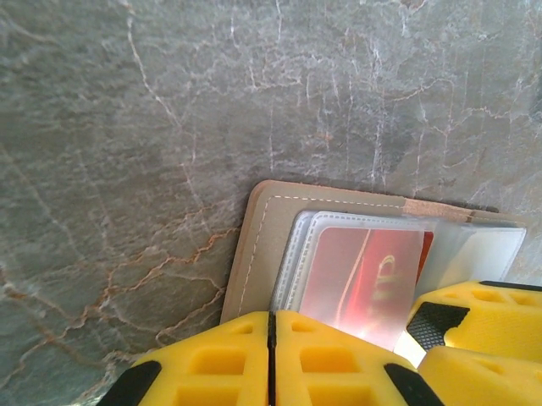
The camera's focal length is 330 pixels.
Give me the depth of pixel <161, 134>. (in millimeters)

66 millimeters.

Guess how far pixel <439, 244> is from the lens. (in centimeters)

12.1 centimeters.

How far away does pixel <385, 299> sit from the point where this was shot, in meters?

0.114 meters.

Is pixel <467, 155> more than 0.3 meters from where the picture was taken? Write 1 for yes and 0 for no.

0

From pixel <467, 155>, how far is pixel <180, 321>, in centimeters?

11.9 centimeters.

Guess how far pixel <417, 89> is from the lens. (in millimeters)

100 millimeters.

